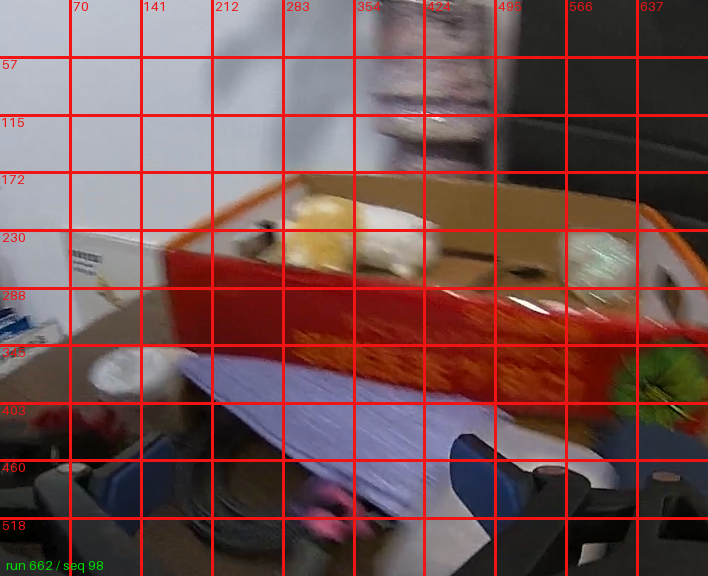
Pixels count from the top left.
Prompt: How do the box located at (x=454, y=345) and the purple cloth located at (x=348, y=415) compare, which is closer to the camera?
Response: the purple cloth

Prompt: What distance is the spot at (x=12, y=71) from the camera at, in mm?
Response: 995 mm

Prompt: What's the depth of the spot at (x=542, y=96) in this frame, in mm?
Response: 448 mm

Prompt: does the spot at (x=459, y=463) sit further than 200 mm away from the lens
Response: no

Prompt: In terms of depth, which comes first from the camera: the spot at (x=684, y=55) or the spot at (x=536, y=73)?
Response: the spot at (x=684, y=55)

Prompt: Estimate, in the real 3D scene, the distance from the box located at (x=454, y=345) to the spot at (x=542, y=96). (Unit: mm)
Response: 308 mm

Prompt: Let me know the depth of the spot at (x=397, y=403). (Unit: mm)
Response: 223 mm

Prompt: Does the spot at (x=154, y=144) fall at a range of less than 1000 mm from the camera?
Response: yes

